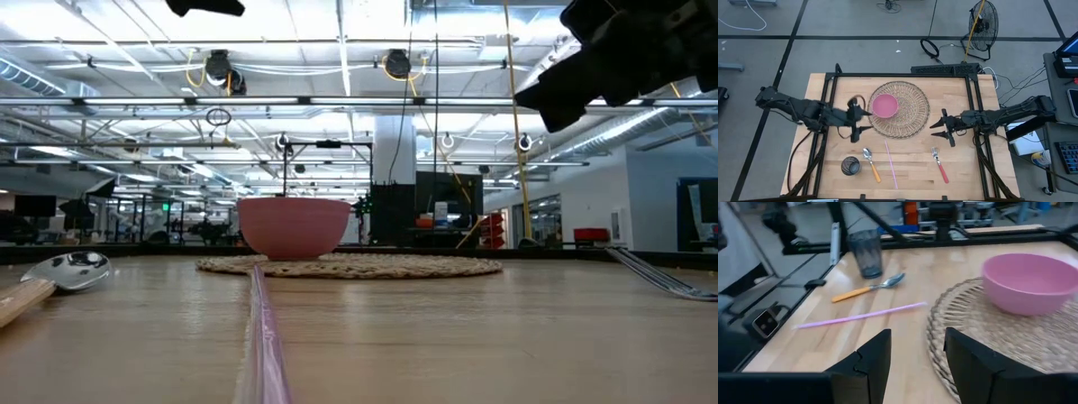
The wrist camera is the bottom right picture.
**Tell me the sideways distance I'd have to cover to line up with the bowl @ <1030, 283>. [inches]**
That's 10.2in right.

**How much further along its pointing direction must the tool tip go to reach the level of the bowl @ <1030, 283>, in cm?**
26.6cm or so.

